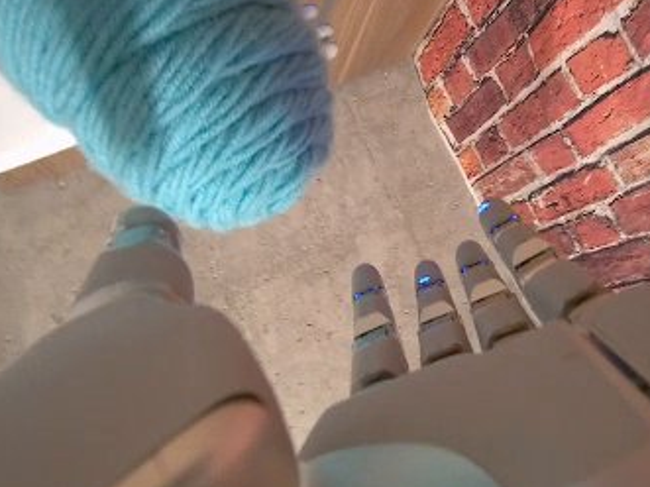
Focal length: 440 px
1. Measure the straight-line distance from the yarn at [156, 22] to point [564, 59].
Roughly 61.7 cm.
